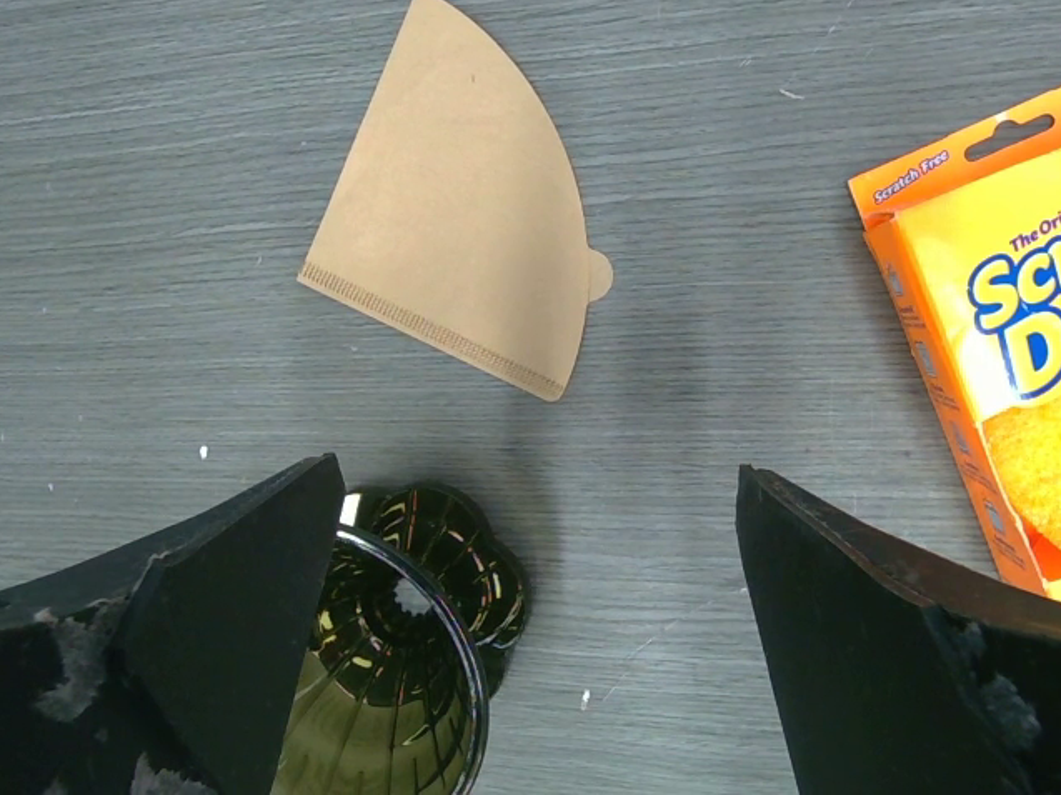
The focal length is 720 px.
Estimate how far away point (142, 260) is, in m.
0.30
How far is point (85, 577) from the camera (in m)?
0.09
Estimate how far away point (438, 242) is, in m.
0.27
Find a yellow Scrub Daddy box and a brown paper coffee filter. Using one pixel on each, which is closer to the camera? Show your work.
Yellow Scrub Daddy box: pixel (1060, 244), depth ≈ 19.6 cm
Brown paper coffee filter: pixel (452, 252), depth ≈ 27.3 cm
Depths: 19.6 < 27.3
Closer to the camera: yellow Scrub Daddy box
